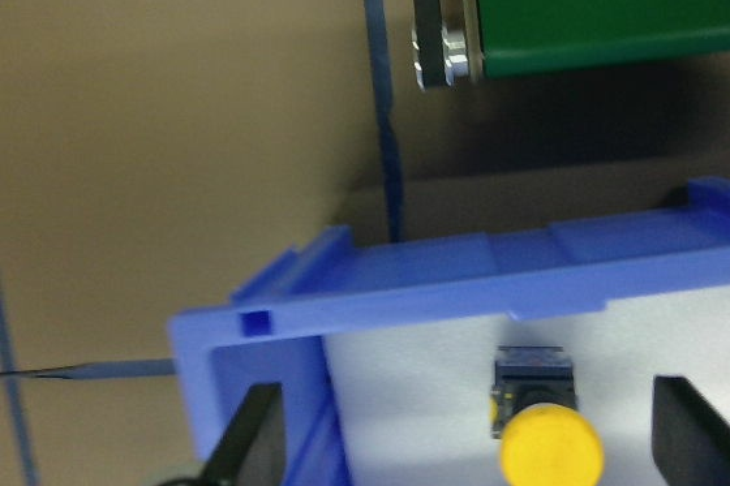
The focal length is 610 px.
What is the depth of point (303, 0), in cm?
31.6
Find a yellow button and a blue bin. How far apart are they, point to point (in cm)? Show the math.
Yellow button: at (552, 448), depth ≈ 22.8 cm
Blue bin: at (563, 284), depth ≈ 18.1 cm
Gap in the image plane ≈ 7.1 cm
Depth gap = 22.8 - 18.1 = 4.7 cm
Straight-line distance = √(gap in the image plane² + depth gap²) = √(7.1² + 4.7²) = 8.5 cm
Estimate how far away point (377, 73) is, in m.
0.317
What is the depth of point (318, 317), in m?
0.188
